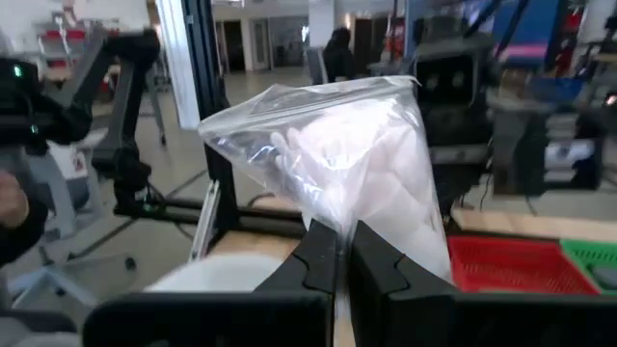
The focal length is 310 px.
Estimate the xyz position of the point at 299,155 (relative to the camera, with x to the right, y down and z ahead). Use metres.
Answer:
(-0.004, -0.008, 0.128)

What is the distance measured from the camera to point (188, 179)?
292.5cm

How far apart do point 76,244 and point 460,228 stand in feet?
8.027

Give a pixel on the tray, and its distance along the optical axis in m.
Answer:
(522, 262), 0.470 m

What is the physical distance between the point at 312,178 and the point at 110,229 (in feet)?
8.675

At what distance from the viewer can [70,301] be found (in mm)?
1584

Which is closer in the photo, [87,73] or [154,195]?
[87,73]

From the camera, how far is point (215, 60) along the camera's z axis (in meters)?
0.500

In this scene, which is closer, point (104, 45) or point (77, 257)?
point (104, 45)

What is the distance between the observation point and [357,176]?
0.392 ft

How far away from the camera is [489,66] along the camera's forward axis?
23.0 centimetres

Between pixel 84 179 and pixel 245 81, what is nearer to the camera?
pixel 84 179

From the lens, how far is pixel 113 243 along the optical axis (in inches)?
83.88

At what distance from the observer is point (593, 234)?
0.567 meters

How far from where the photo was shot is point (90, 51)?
55.2cm

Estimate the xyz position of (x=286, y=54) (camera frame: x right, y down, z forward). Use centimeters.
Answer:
(-34.5, -191.9, 496.5)

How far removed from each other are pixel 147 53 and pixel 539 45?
810mm

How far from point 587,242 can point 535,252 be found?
78mm
